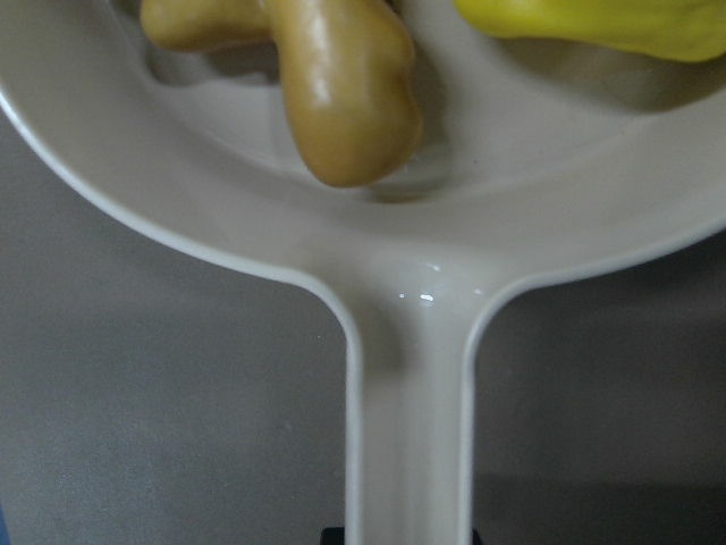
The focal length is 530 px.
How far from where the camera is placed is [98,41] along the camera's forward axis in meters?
0.16

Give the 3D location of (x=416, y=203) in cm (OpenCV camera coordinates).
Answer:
(1.8, -2.5, 18.1)

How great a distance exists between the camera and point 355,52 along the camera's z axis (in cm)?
13.1

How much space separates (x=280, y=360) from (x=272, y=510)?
73 mm

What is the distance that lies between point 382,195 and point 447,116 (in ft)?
0.11

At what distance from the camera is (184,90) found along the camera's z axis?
0.17 m

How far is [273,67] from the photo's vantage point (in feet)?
0.56

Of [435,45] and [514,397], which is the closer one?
[435,45]

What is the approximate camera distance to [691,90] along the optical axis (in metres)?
0.16

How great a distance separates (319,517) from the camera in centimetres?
23.0

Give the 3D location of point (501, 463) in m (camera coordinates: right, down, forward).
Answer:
(0.057, 0.077, 0.217)

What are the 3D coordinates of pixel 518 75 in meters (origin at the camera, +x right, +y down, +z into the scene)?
(0.050, -0.064, 0.169)

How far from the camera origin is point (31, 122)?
0.448 feet

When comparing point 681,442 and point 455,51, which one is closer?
point 455,51

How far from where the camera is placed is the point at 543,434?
212 millimetres

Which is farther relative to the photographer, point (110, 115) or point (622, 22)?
point (110, 115)

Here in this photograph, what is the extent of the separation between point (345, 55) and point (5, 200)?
139 mm

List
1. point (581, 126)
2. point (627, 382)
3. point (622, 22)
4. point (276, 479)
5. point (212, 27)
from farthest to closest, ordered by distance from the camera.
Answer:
1. point (276, 479)
2. point (627, 382)
3. point (581, 126)
4. point (212, 27)
5. point (622, 22)

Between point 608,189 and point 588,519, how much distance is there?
5.73 inches

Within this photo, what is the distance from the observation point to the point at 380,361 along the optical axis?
15.0 centimetres

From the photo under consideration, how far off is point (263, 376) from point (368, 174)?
0.330ft

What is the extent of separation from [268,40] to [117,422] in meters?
0.16

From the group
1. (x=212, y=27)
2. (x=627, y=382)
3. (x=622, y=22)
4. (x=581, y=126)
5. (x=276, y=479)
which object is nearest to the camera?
(x=622, y=22)
